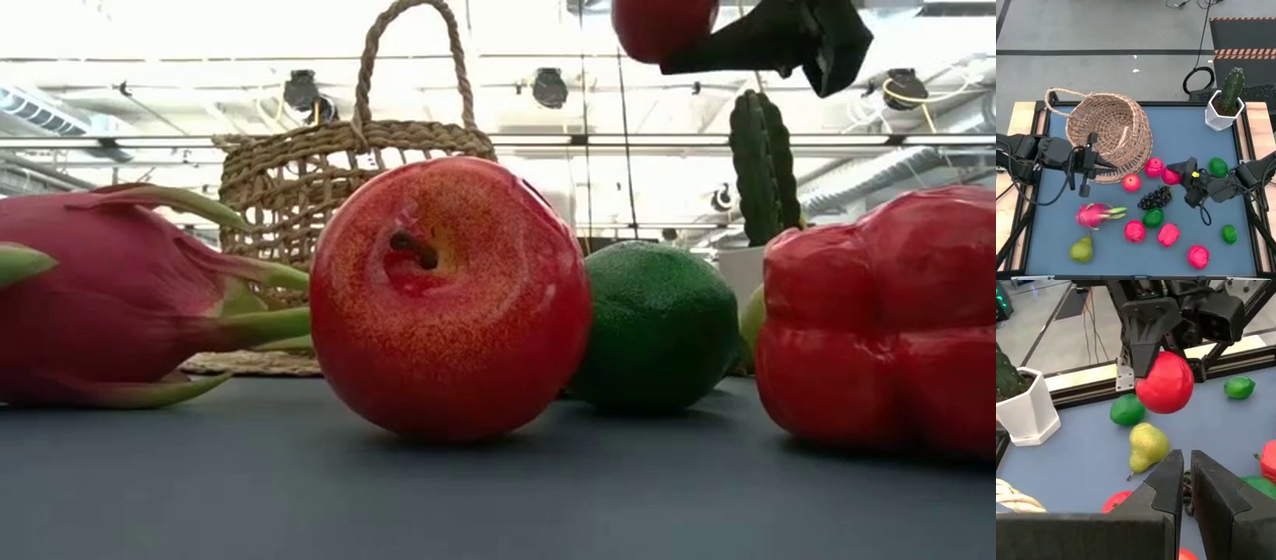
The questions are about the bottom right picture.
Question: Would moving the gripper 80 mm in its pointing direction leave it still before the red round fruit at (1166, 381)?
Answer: yes

